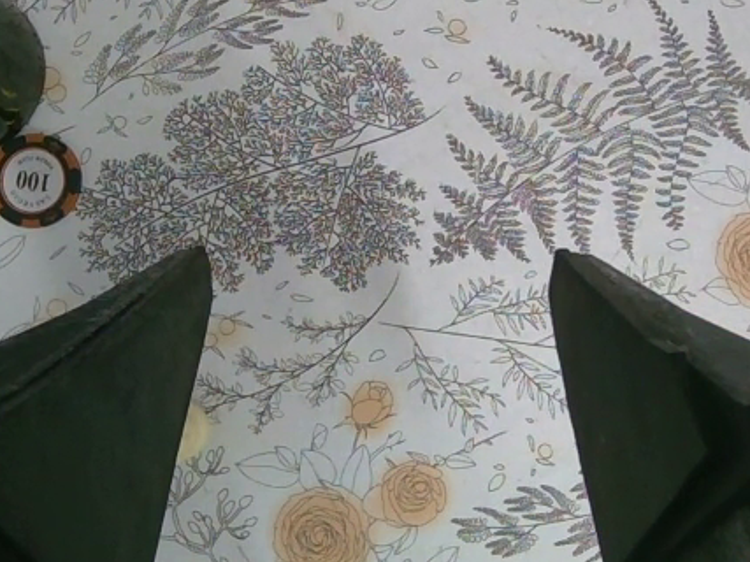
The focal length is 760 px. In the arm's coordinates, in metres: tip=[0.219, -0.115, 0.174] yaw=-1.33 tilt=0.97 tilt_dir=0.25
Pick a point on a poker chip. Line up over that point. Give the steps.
Poker chip: pixel (36, 178)
Where the gripper would land: (382, 257)
Error right in the image ≈ -0.146 m
Error up in the image ≈ 0.032 m
Image right, in the arm's axes = (cos(yaw), sin(yaw)) = (cos(-1.33), sin(-1.33)) = (0.238, -0.971)
Image up, in the arm's axes = (-sin(yaw), cos(yaw)) = (0.971, 0.238)
Move = error right × image right + error up × image up = -0.146 × (0.238, -0.971) + 0.032 × (0.971, 0.238) = (-0.004, 0.149) m
Target = tip + move = (0.219, -0.115) + (-0.004, 0.149) = (0.215, 0.034) m
Length of the move = √((-0.004)² + 0.149²) = 0.149 m
Lined up before the move (within 0.02 m)? 0.149 ≥ 0.02, so no
